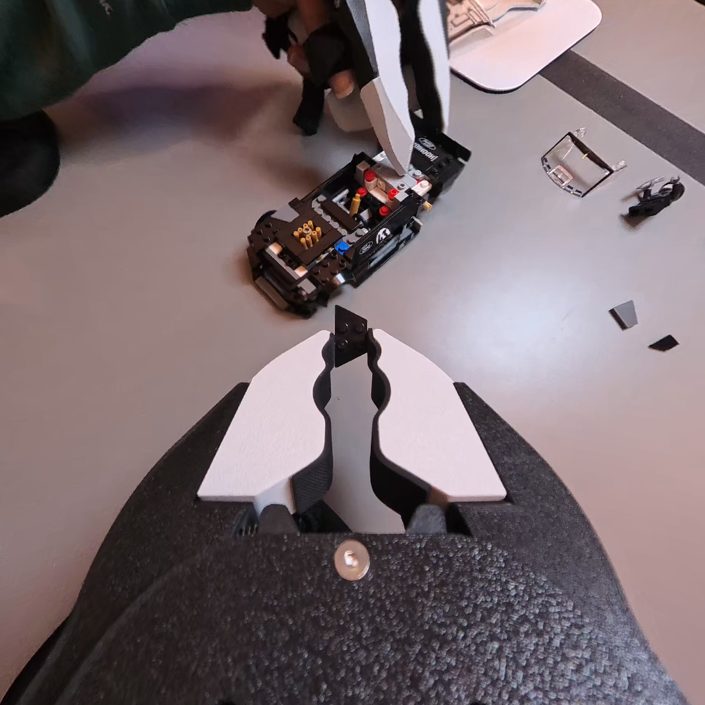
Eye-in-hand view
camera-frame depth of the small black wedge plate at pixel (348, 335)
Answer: roughly 14.3 centimetres
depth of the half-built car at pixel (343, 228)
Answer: roughly 20.1 centimetres
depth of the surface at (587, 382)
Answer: roughly 19.0 centimetres
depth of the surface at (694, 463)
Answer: roughly 17.4 centimetres
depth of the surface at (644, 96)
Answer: roughly 26.2 centimetres
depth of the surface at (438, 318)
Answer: roughly 20.5 centimetres
